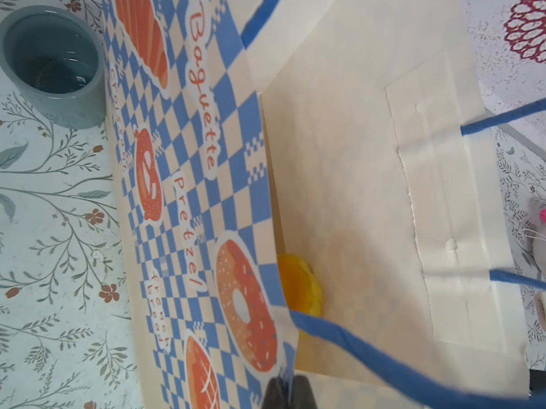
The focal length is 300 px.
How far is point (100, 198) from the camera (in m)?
0.321
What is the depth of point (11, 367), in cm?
28.0
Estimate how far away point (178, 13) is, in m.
0.111
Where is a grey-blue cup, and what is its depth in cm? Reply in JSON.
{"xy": [50, 56], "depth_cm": 29.3}
